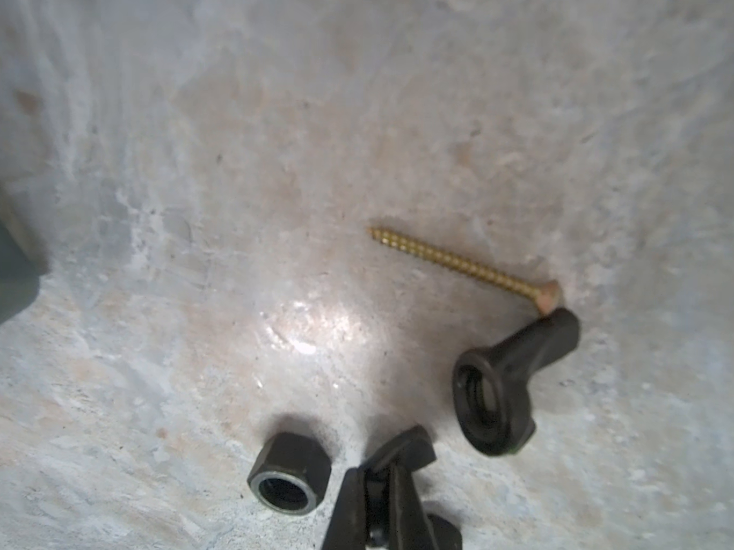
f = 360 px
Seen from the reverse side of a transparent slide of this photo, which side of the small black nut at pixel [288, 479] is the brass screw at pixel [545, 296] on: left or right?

Left.

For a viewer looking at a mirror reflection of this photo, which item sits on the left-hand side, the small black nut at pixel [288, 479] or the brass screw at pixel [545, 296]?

The brass screw.

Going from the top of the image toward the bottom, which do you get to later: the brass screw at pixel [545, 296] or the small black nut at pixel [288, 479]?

The small black nut.

